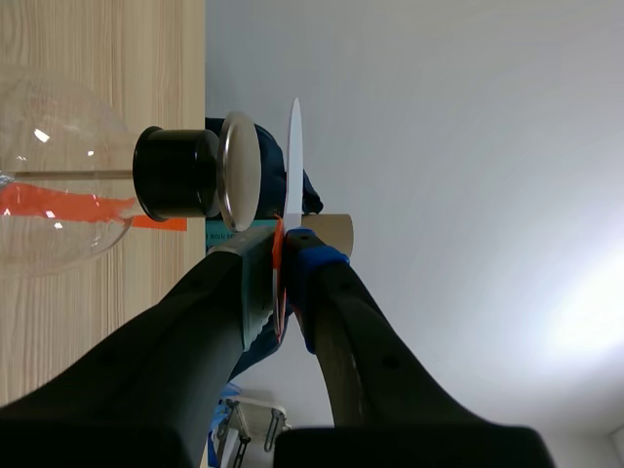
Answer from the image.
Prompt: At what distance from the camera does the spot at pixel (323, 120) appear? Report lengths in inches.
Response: 39.6 in.

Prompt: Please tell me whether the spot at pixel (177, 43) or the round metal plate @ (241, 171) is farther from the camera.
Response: The spot at pixel (177, 43).

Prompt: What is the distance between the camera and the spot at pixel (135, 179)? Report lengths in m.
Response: 0.145 m.

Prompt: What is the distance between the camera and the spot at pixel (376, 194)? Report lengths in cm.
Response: 113.0 cm.

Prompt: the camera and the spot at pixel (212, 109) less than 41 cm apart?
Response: No.

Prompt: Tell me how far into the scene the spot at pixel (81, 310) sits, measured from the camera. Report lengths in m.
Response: 0.277 m.

